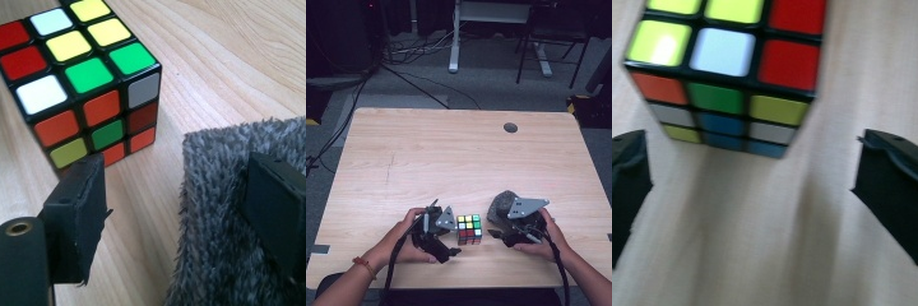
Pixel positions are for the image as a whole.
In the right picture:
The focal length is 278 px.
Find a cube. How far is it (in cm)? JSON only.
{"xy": [726, 70], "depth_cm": 7.1}
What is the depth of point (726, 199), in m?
0.122
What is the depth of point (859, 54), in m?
0.144
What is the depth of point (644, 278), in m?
0.112
